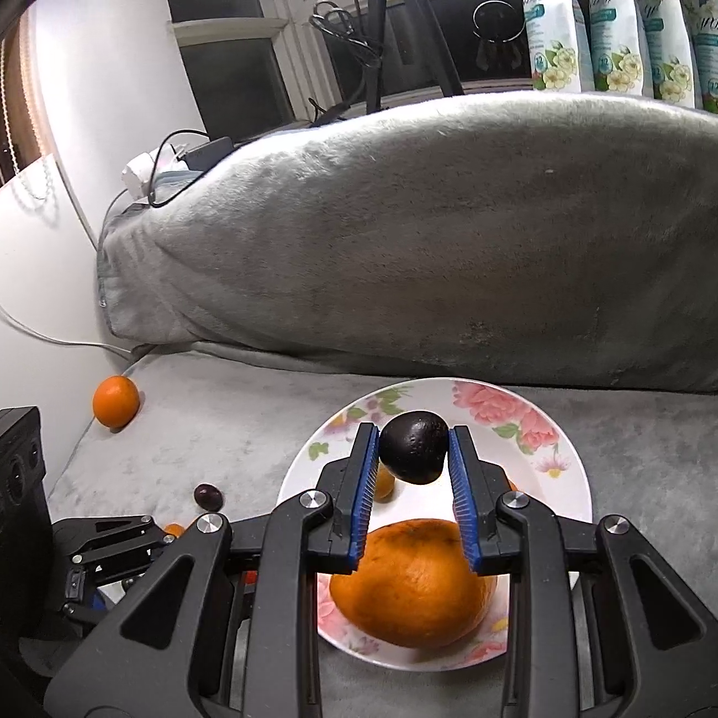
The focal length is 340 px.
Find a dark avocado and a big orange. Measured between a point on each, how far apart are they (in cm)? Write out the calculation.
Dark avocado: at (413, 453), depth: about 11.1 cm
Big orange: at (412, 582), depth: about 10.6 cm
Gap across the image: about 5.2 cm
Depth gap = 11.1 - 10.6 = 0.5 cm
Total distance = sqrt(gap across the image^2 + depth gap^2) = sqrt(5.2^2 + 0.5^2) = 5.2 cm
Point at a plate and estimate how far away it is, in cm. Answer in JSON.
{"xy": [572, 470], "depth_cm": 16.1}
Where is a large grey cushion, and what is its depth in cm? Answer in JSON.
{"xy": [462, 232], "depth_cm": 17.5}
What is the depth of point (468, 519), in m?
0.078
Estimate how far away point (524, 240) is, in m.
0.169
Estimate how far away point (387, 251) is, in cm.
19.4
